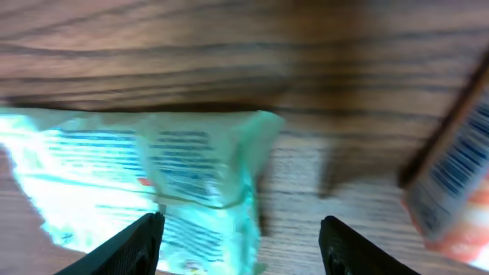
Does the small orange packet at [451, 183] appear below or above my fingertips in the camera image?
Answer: above
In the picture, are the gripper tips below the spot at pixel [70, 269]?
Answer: no
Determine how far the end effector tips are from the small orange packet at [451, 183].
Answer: 6.9 cm
